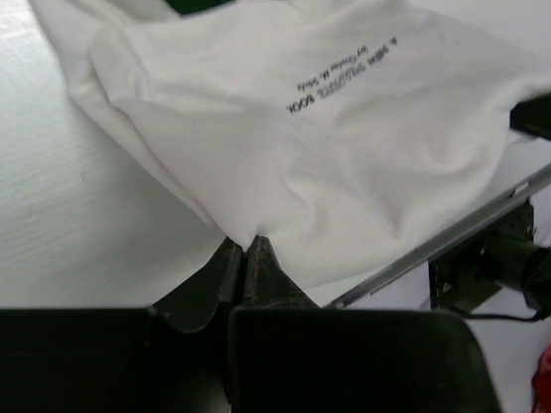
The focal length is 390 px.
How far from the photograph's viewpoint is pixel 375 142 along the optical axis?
8.37 inches

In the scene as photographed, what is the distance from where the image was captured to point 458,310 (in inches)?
20.08

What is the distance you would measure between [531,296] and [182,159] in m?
0.42

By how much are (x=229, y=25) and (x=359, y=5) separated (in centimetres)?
9.9

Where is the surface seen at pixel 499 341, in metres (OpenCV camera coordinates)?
(0.334, 0.200, 0.588)

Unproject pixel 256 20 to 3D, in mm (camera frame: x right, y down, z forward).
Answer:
(-13, -129, 266)

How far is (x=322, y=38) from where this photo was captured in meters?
0.27

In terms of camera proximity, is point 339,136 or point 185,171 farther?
point 339,136

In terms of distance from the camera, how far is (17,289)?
0.819 ft

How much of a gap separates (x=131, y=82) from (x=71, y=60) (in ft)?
0.14

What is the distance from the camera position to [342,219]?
6.95 inches

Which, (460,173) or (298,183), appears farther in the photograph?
(460,173)

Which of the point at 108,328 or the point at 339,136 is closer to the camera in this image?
the point at 108,328

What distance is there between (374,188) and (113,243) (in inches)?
7.39

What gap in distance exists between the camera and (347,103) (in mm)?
230

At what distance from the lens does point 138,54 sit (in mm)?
231

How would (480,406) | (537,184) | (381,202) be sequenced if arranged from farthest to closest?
(537,184) → (381,202) → (480,406)

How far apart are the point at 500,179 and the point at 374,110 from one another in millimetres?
364

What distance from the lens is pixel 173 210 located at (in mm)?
294

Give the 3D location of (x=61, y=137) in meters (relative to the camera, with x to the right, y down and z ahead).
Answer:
(-0.138, -0.044, 0.244)

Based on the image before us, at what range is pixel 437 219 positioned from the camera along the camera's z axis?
0.622ft

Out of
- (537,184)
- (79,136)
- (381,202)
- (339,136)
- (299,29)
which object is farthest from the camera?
(537,184)

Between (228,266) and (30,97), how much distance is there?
20.2 centimetres
